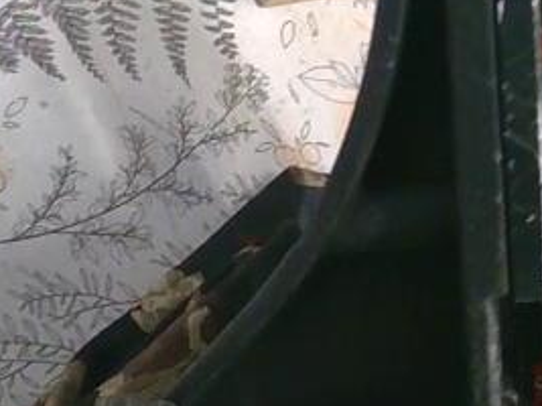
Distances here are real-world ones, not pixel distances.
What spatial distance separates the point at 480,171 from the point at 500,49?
1.4cm

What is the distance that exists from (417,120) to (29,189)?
147 millimetres

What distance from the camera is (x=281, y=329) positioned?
13.5cm

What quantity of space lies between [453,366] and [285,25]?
0.690 ft

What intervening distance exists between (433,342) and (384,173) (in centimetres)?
2.6

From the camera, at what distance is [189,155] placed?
27.3cm

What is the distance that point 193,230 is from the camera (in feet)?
0.86

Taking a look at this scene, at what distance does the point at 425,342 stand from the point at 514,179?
0.03 metres

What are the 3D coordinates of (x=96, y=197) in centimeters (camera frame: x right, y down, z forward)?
(-5.0, -0.1, 24.9)

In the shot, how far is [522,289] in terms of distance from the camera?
0.369ft

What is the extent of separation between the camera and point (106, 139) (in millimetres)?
259

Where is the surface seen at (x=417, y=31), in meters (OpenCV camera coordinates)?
(0.018, -0.021, 0.117)

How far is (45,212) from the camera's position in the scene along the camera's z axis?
0.24 m

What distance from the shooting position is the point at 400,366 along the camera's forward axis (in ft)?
0.43

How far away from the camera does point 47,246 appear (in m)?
0.23

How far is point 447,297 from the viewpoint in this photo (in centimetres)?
12.5

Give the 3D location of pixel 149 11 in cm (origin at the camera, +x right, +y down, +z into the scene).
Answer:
(-4.0, -6.1, 28.7)

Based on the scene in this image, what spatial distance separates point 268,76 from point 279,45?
0.01 metres
